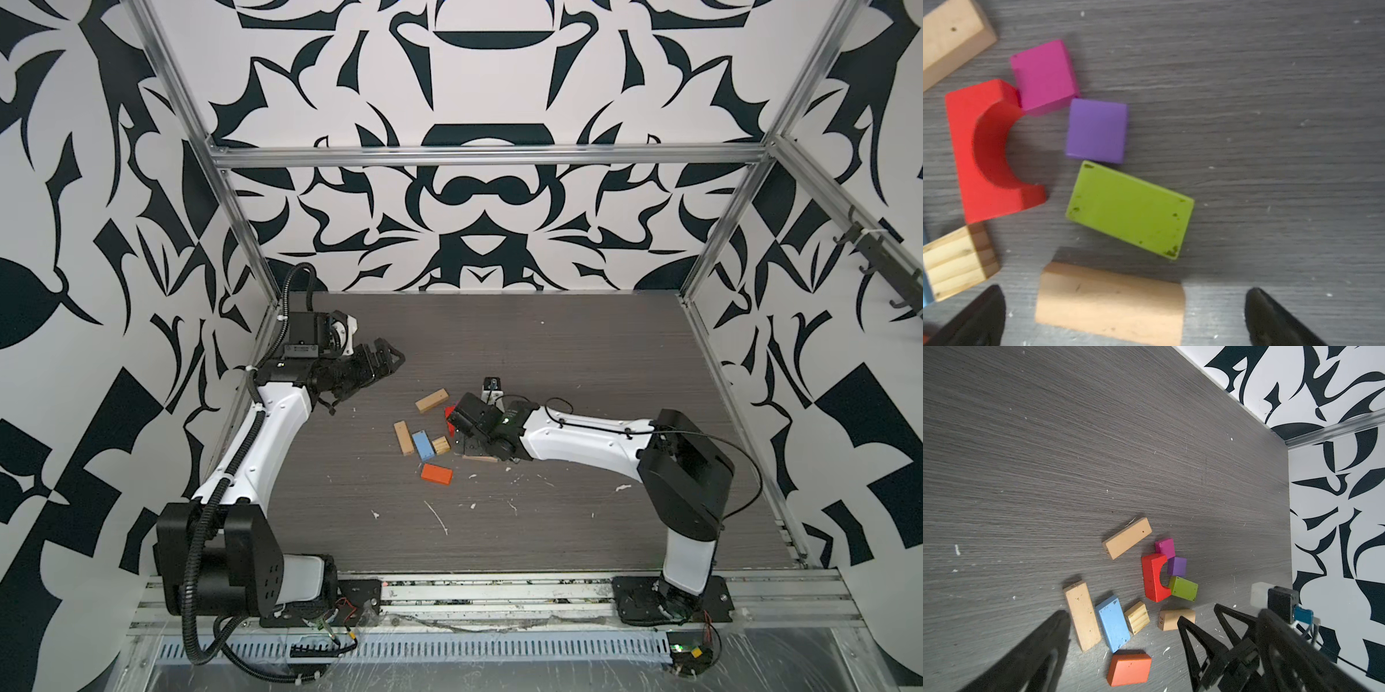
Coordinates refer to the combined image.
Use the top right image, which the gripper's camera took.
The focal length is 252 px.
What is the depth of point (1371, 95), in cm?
13.5
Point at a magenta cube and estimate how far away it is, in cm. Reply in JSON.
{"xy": [1044, 76], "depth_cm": 13.3}
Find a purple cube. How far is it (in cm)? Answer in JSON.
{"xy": [1096, 130], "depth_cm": 12.9}
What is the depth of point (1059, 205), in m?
0.145
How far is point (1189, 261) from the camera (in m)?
0.138
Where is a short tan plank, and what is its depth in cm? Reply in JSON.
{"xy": [1110, 304], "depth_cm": 12.7}
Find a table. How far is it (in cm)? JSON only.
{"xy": [1327, 85], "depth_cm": 13.7}
